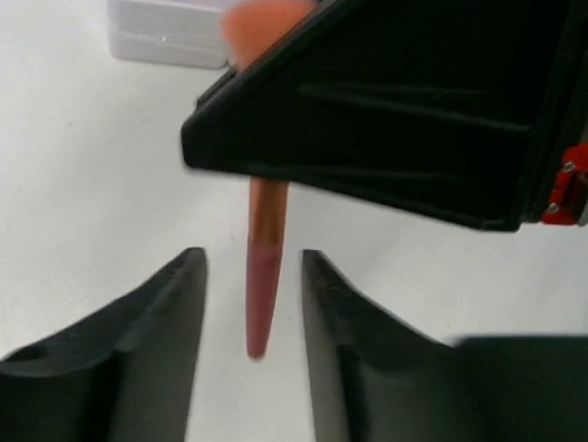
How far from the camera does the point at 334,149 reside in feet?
0.39

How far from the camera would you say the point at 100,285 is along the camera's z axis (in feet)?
1.06

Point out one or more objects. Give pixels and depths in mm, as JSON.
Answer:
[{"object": "white tray", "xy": [187, 12], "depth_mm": 336}]

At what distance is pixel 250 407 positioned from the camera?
333mm

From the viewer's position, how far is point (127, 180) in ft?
1.15

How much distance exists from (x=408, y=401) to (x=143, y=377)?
4.3 cm

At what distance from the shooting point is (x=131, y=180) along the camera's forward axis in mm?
353

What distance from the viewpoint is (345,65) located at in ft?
0.35

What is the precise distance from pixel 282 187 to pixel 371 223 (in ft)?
0.92

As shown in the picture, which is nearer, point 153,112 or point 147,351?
point 147,351

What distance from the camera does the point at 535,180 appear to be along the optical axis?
0.10 m

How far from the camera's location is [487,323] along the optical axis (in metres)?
0.42

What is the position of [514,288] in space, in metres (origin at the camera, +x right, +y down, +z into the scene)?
(0.186, 0.057, 0.437)

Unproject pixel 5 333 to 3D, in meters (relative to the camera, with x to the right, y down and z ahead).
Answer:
(-0.174, 0.068, 0.298)

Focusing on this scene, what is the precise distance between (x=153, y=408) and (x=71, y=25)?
37.8 centimetres

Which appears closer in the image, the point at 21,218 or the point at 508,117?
the point at 508,117

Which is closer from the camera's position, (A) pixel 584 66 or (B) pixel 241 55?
(A) pixel 584 66

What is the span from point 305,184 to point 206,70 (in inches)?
12.19
